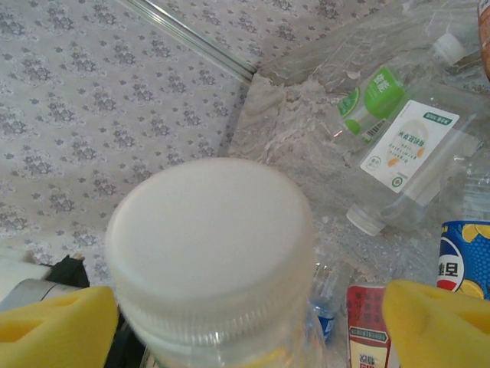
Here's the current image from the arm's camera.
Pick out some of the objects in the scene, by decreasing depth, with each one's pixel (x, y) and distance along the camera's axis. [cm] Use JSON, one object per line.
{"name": "plastic bottle green label", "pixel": [347, 104], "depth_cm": 37.6}
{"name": "clear plastic bottle", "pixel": [331, 284], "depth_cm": 37.3}
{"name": "clear bottle with white cap", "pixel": [361, 114], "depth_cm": 35.9}
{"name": "plastic bottle green label", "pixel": [383, 93], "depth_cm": 33.9}
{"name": "clear plastic bottle", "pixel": [394, 181], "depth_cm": 29.4}
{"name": "red package", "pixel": [369, 343], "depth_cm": 24.7}
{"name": "blue can", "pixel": [464, 258], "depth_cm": 21.9}
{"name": "clear plastic bottle", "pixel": [464, 261], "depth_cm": 21.8}

